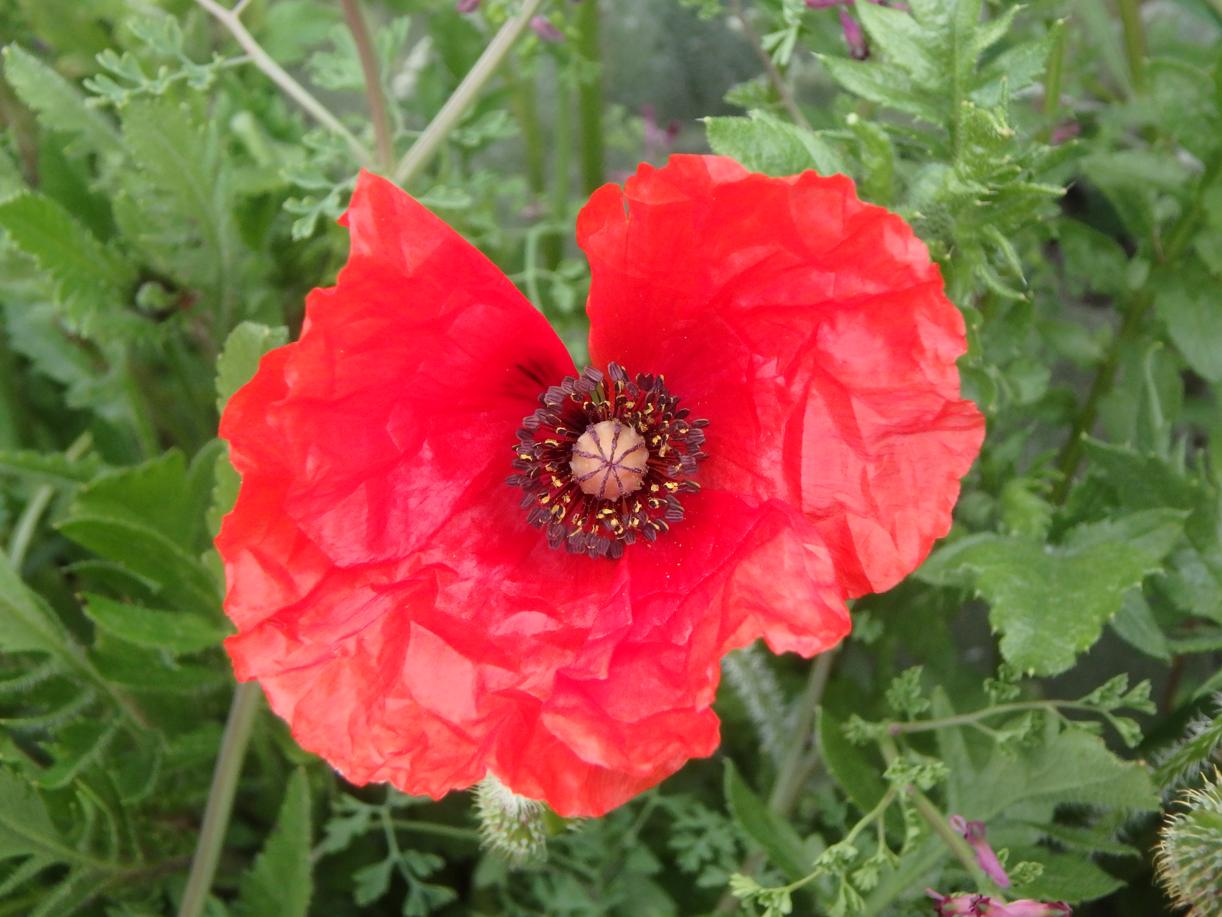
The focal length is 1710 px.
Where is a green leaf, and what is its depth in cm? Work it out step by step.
Position in the image: (1045, 593)
Endpoints: (918, 574), (1121, 600)
Span in pixels = √((1121 - 918)² + (600 - 574)²) = 205 px
Actual span ≈ 2.2 cm
Distance from the camera = focal length × actual span / span in pixels = 1710 × 2.2 / 205 = 18.4 cm
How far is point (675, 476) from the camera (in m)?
0.189
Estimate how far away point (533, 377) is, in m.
0.192
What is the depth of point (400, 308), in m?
0.168
